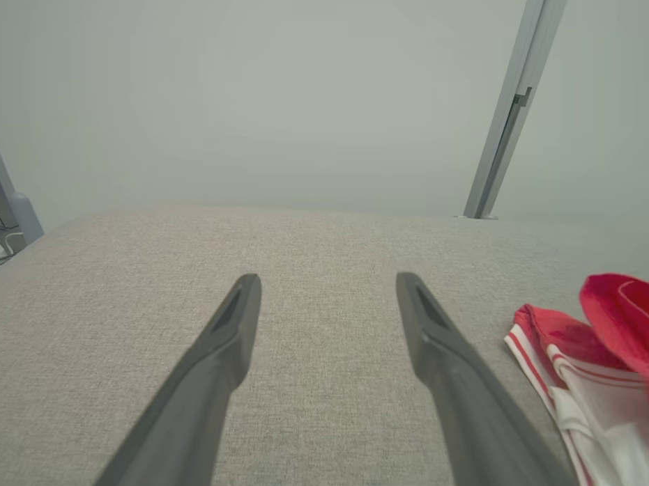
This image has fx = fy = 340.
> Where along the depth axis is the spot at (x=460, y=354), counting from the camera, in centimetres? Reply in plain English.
Roughly 7.2 cm from the viewpoint.
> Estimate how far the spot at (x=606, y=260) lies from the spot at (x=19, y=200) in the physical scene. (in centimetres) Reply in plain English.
About 105.8 cm, straight-line.
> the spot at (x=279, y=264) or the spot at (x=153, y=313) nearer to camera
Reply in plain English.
The spot at (x=153, y=313) is nearer the lens.
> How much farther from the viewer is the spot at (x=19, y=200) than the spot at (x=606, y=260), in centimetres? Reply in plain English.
38.7 cm.
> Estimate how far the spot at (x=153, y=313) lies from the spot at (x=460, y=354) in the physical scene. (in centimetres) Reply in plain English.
Just about 24.8 cm.
